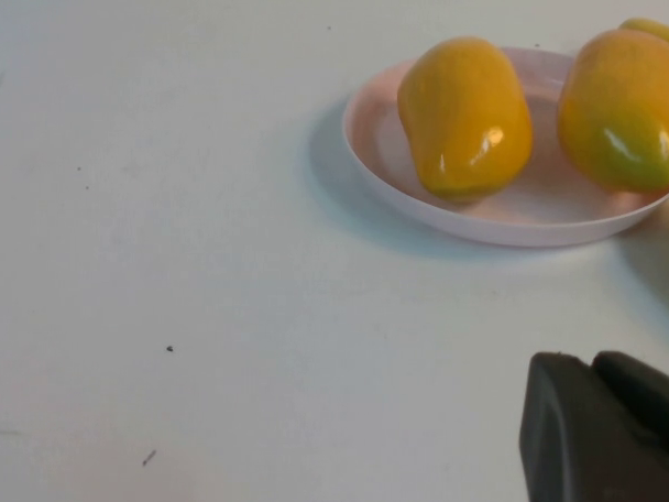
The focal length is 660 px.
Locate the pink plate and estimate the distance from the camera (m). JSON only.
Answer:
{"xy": [504, 214], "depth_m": 0.337}

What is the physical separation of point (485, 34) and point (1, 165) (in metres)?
0.341

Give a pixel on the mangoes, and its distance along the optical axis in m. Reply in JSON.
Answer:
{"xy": [464, 116], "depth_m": 0.309}

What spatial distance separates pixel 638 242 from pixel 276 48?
0.291 meters

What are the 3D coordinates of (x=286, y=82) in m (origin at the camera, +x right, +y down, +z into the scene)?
(-0.033, -0.115, 0.455)

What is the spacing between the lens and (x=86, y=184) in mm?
375

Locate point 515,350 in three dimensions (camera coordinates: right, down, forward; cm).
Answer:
(7.5, 4.1, 27.6)

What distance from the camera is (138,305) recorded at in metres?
0.303

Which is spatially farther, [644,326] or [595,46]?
[595,46]

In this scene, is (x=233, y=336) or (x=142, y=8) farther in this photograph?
(x=142, y=8)

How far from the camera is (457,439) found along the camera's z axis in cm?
24.6

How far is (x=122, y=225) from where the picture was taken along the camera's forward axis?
34.7 centimetres

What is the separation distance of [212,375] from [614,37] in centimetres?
25.5

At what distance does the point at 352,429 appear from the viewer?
0.822 feet

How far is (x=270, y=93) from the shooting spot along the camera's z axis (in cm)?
44.5

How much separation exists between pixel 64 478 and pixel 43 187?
7.49 inches

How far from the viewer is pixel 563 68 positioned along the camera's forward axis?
16.28 inches

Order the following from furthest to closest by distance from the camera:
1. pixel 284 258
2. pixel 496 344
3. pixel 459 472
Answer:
pixel 284 258, pixel 496 344, pixel 459 472

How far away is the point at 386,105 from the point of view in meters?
0.407
